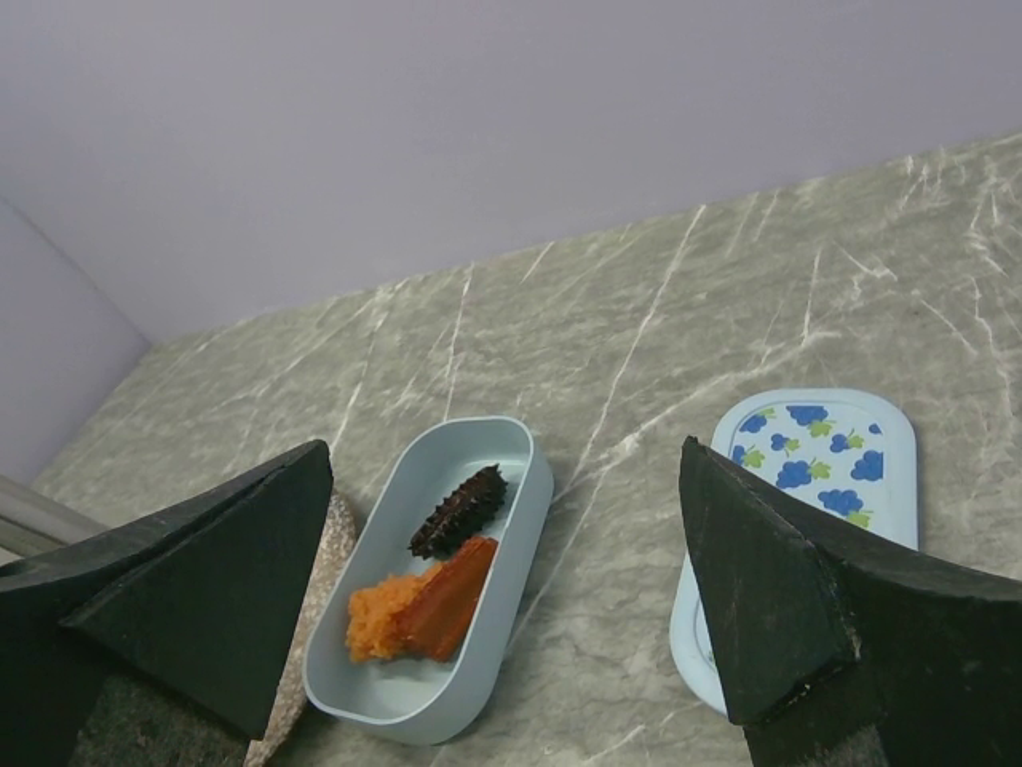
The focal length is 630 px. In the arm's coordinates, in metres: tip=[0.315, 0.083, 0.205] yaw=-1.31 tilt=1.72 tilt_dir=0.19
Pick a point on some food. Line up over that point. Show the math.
Food: at (412, 614)
Going straight down, the gripper lands at: (704, 746)
Offset right in the image ≈ -0.131 m
Offset up in the image ≈ 0.068 m
Image right, in the arm's axes = (cos(yaw), sin(yaw)) = (cos(-1.31), sin(-1.31)) = (0.258, -0.966)
Image up, in the arm's axes = (-sin(yaw), cos(yaw)) = (0.966, 0.258)
Move = offset right * image right + offset up * image up = -0.131 * (0.258, -0.966) + 0.068 * (0.966, 0.258) = (0.032, 0.144) m
New position = tip + move = (0.315, 0.083) + (0.032, 0.144) = (0.347, 0.227) m
Distance to move = sqrt(0.032^2 + 0.144^2) = 0.148 m
Lined up already (within 0.02 m)? 0.148 >= 0.02, so no
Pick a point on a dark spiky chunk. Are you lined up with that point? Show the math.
Dark spiky chunk: at (473, 504)
Going straight down, the gripper lands at: (704, 746)
Offset right in the image ≈ -0.105 m
Offset up in the image ≈ 0.140 m
Image right, in the arm's axes = (cos(yaw), sin(yaw)) = (cos(-1.31), sin(-1.31)) = (0.258, -0.966)
Image up, in the arm's axes = (-sin(yaw), cos(yaw)) = (0.966, 0.258)
Move = offset right * image right + offset up * image up = -0.105 * (0.258, -0.966) + 0.140 * (0.966, 0.258) = (0.108, 0.138) m
New position = tip + move = (0.315, 0.083) + (0.108, 0.138) = (0.423, 0.221) m
Distance to move = sqrt(0.108^2 + 0.138^2) = 0.175 m
Lined up (within 0.02 m)? 0.175 >= 0.02, so no
